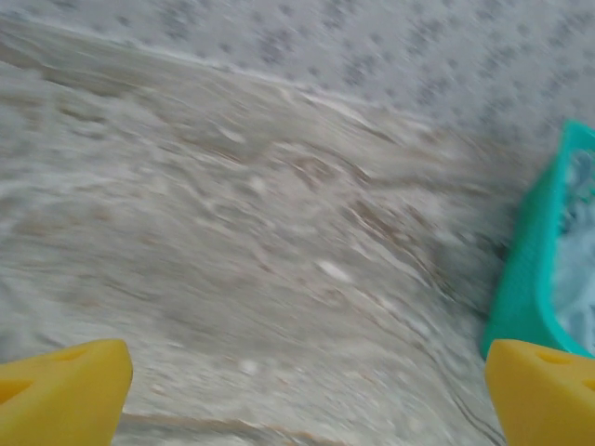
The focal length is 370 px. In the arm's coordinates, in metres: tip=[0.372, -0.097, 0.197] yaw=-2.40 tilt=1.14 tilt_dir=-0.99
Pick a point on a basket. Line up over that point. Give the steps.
Basket: at (522, 315)
Where the gripper would land: (212, 445)
Offset right in the picture ~ 0.208 m
Offset up in the picture ~ 0.085 m
Picture right, in the arm's axes = (cos(yaw), sin(yaw)) = (cos(-2.40), sin(-2.40)) = (-0.737, -0.675)
Picture up, in the arm's axes = (-sin(yaw), cos(yaw)) = (0.675, -0.737)
Move = offset right * picture right + offset up * picture up = 0.208 * (-0.737, -0.675) + 0.085 * (0.675, -0.737) = (-0.096, -0.203) m
Goal = tip + move = (0.372, -0.097) + (-0.096, -0.203) = (0.276, -0.300) m
Distance to move = sqrt((-0.096)**2 + (-0.203)**2) = 0.225 m
Lined up before the move (within 0.02 m)? 0.225 >= 0.02, so no
